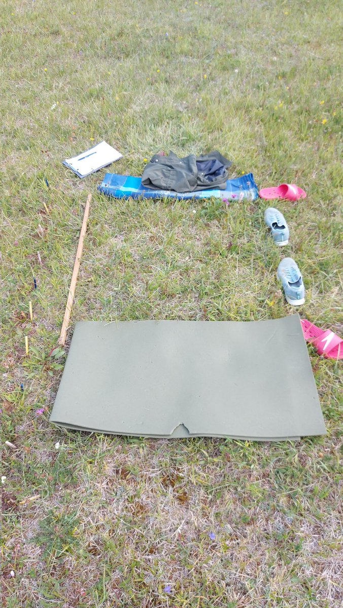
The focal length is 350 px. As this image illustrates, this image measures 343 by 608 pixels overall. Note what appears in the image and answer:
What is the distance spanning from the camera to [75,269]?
2.38 m

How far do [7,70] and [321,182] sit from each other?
12.9ft

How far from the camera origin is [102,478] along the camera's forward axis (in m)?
1.60

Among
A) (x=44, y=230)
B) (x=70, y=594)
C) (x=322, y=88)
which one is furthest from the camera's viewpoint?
(x=322, y=88)

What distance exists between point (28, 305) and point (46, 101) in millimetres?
2709

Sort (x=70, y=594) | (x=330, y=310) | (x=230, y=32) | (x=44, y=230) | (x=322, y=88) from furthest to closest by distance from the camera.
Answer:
(x=230, y=32) → (x=322, y=88) → (x=44, y=230) → (x=330, y=310) → (x=70, y=594)

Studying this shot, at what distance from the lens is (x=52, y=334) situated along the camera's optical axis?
2.12 meters

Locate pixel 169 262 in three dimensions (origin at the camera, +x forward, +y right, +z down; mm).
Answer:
(2412, -16, -286)

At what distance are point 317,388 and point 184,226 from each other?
1.43 meters

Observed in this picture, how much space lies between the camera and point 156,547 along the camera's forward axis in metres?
1.43

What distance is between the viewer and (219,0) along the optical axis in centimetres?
546

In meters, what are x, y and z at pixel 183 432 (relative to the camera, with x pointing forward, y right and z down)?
(1.69, 0.06, 0.62)

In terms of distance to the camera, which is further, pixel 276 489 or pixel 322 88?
pixel 322 88

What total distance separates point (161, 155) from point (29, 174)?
1151mm

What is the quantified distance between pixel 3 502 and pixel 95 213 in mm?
1975

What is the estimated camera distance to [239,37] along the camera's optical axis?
4.67 m

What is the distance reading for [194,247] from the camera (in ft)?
8.12

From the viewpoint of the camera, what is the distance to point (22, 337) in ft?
6.95

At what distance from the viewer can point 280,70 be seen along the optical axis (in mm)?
4047

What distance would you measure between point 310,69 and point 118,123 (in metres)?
2.32

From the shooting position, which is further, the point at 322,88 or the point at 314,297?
the point at 322,88

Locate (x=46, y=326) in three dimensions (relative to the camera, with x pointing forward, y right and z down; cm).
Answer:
(217, -77, 14)

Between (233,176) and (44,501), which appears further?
(233,176)
